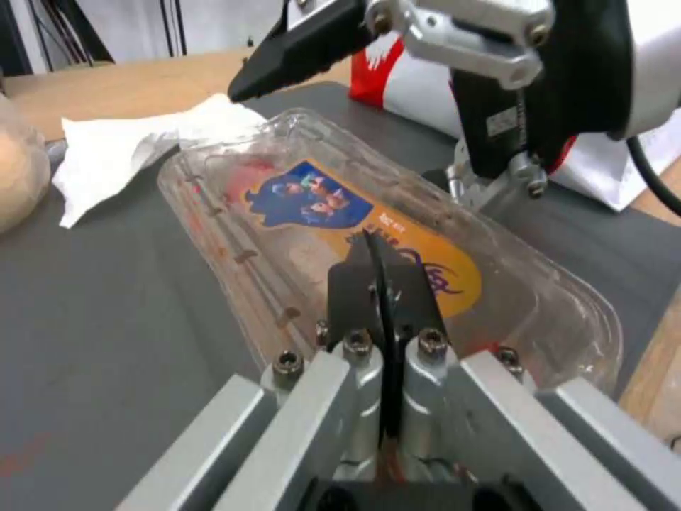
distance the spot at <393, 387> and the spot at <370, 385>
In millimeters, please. Roughly 14 mm in a straight line.
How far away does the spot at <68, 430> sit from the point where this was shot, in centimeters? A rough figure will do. 12 cm.
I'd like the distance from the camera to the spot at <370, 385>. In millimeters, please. Approximately 92 mm.
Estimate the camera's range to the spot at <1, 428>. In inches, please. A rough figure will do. About 5 in.
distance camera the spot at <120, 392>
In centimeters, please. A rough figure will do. Depth: 13 cm.
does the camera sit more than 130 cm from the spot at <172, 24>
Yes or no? yes
